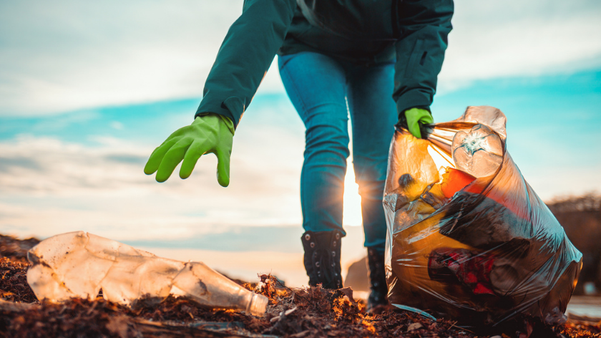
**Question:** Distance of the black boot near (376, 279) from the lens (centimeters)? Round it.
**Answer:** 130 centimeters.

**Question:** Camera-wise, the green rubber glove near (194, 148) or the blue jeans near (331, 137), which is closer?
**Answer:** The green rubber glove.

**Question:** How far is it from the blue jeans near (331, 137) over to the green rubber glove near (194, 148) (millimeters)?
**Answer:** 500 millimeters.

